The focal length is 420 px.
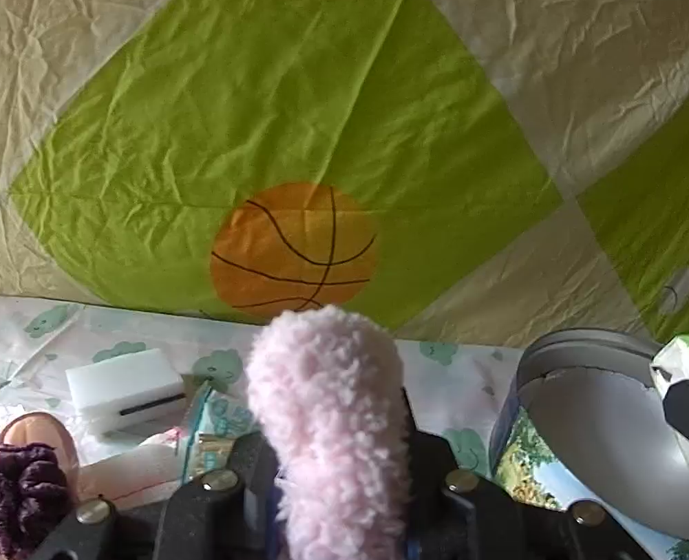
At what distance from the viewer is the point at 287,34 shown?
28.3cm

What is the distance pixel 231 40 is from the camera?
0.28 m

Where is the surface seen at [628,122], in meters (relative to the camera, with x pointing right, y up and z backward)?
(0.270, 0.153, -0.314)

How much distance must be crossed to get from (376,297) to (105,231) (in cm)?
26.7

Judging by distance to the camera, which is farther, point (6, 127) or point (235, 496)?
point (6, 127)

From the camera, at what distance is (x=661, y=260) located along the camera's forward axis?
1.288 feet

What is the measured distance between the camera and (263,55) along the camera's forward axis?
11.34 inches

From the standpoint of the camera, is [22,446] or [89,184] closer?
[22,446]

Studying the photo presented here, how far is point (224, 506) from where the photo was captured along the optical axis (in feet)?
0.23

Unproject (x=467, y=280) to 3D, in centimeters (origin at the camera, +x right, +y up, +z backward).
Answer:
(12.1, 0.0, -40.1)

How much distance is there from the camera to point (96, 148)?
1.017 ft

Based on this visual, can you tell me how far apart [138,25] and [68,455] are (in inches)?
12.54

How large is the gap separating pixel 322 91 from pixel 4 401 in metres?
0.36

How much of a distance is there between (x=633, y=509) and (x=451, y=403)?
17.9 cm

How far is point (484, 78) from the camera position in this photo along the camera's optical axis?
11.77 inches

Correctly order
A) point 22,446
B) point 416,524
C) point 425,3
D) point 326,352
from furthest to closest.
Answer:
point 425,3 → point 22,446 → point 326,352 → point 416,524

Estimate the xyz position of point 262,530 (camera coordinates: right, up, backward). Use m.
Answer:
(-0.016, -0.048, -0.069)

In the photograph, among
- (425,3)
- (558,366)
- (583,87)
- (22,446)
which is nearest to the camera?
(22,446)

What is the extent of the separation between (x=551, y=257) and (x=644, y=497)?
25.0cm

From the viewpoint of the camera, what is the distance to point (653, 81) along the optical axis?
0.976ft

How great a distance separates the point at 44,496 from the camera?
129mm

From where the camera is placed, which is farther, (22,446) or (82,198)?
(82,198)

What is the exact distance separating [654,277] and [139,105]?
0.56m
